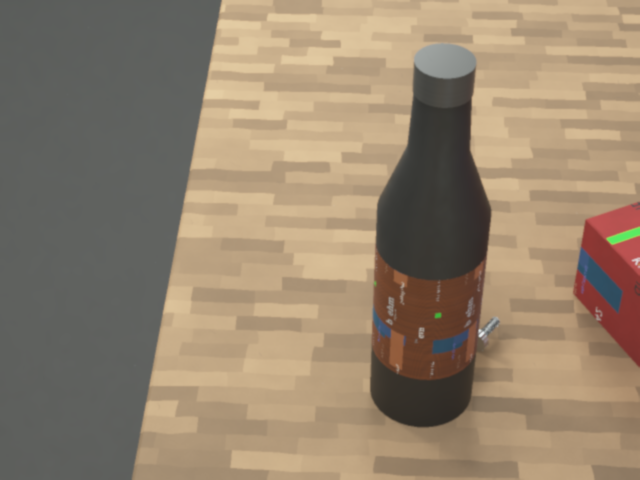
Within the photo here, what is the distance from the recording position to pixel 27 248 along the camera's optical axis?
7.155ft

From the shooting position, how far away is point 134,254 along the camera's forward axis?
2171 mm

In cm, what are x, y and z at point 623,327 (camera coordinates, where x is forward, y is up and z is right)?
(83.1, -5.2, 18.2)

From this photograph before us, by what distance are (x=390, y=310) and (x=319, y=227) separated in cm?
19.0

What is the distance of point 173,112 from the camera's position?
2454mm

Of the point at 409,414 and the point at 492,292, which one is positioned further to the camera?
the point at 492,292

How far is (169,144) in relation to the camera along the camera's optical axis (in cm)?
238.4

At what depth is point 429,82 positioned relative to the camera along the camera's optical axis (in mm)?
656

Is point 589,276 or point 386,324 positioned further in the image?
point 589,276

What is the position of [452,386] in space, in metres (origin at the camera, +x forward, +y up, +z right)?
(0.776, -0.082, 0.074)

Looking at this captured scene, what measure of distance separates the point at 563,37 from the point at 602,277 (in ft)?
1.051

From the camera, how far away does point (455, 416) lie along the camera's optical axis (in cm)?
79.6

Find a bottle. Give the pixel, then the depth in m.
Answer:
[431,252], 0.704 m

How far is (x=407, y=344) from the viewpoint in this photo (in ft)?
2.465

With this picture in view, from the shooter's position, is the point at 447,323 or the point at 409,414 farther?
the point at 409,414

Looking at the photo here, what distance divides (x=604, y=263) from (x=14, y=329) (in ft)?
4.499

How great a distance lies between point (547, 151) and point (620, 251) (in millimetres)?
189

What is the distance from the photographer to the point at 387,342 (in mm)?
761
